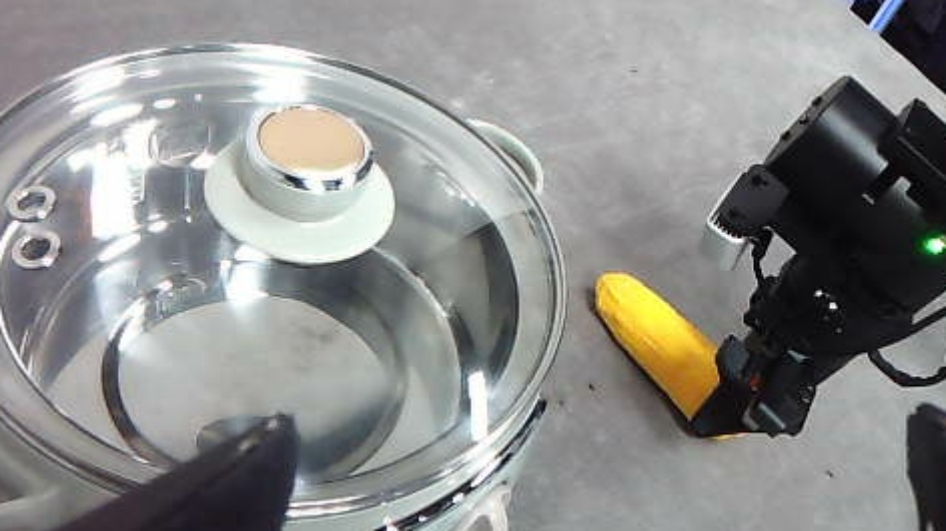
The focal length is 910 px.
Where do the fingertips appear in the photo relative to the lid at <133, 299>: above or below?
below
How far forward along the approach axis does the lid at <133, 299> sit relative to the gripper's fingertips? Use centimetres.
28.4 centimetres
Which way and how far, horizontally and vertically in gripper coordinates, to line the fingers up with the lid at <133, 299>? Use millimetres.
223 millimetres left, 100 millimetres down
